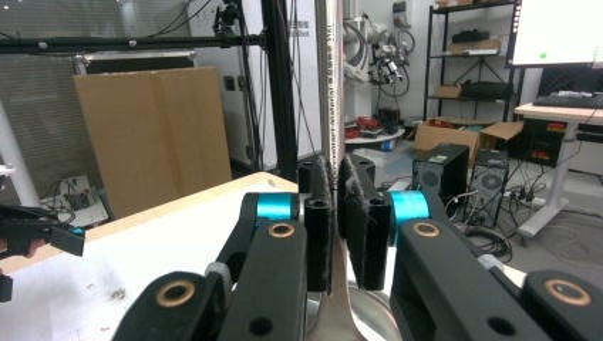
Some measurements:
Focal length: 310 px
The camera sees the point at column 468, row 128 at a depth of 257.5 centimetres.
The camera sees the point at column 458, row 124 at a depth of 274.3 centimetres.
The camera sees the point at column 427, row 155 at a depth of 172.8 centimetres.
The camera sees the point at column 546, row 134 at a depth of 233.5 centimetres.
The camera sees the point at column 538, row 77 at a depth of 255.6 centimetres.
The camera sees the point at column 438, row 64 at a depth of 321.9 centimetres.
